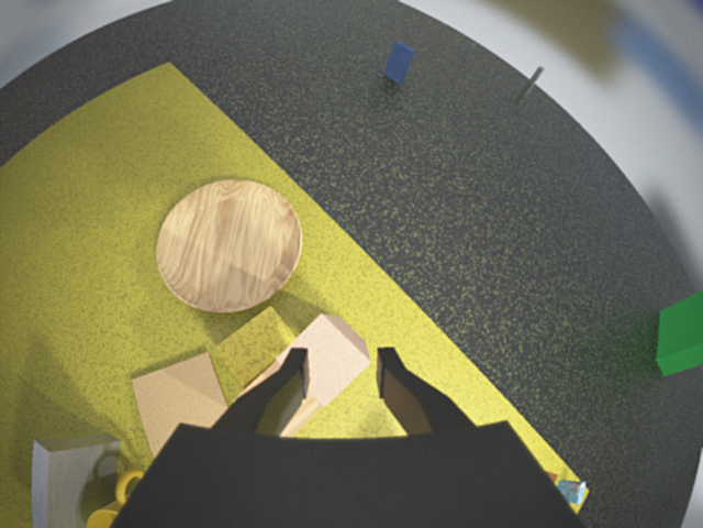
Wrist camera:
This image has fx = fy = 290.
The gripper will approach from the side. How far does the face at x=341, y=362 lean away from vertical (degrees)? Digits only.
69
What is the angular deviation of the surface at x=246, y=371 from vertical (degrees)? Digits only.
90
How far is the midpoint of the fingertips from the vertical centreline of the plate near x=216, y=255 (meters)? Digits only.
0.221
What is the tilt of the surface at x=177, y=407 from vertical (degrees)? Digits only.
81
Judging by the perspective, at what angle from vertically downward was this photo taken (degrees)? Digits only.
29
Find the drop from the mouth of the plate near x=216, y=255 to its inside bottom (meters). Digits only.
0.020
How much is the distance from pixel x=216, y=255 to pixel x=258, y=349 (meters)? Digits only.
0.155
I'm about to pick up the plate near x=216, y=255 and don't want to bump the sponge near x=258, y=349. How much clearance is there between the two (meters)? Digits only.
0.013
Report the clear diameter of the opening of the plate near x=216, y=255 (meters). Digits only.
0.208
